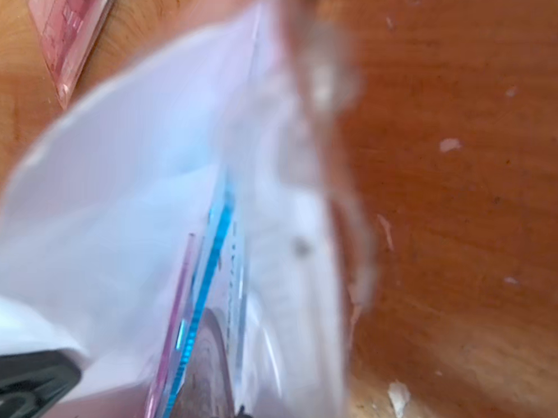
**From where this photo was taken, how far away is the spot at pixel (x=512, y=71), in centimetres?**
9.6

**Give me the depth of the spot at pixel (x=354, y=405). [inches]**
4.7

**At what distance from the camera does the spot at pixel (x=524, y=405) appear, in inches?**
3.7

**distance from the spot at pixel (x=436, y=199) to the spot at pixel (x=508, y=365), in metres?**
0.041

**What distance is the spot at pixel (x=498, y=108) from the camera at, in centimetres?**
9.8

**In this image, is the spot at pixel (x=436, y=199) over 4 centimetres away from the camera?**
Yes.

